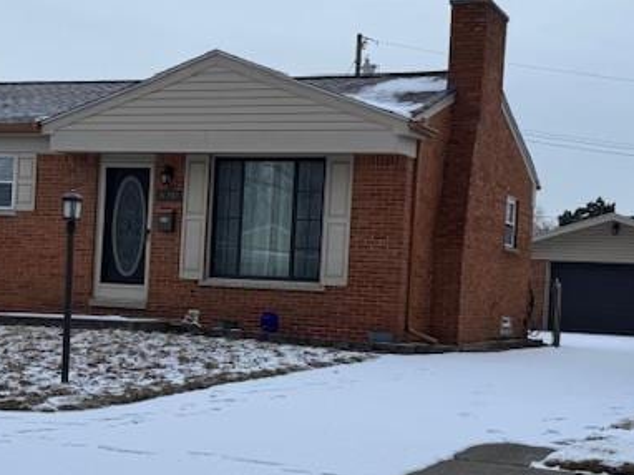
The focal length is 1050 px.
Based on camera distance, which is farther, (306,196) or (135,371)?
(306,196)

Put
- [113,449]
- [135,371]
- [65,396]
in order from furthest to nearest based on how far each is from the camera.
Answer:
[135,371] > [65,396] > [113,449]

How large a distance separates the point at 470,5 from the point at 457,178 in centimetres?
269

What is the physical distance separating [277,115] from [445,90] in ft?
10.0

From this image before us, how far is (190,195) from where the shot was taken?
613 inches

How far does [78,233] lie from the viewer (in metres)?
16.2

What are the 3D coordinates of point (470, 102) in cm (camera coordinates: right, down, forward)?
(235, -207, 1656)

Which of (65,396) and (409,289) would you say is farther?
(409,289)

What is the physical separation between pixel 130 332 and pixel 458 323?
5.00 meters

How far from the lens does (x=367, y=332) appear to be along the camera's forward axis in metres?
14.6

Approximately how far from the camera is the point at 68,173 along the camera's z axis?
1625 cm

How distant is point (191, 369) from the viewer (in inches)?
429

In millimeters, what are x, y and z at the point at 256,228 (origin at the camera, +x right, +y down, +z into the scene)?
(-890, -134, 15477)

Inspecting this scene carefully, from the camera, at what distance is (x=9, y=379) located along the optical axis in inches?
373

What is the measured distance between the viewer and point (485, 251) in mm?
17555

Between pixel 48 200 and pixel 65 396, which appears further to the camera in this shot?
pixel 48 200

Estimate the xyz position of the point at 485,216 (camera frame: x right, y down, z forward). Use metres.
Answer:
(2.73, -0.33, 17.44)

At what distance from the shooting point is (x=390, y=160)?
578 inches

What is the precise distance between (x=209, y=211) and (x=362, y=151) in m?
2.57

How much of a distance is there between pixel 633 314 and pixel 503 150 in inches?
609

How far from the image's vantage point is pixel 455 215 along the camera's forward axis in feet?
53.1

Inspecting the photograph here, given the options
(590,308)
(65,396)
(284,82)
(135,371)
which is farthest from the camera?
(590,308)

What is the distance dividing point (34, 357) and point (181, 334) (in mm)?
3760
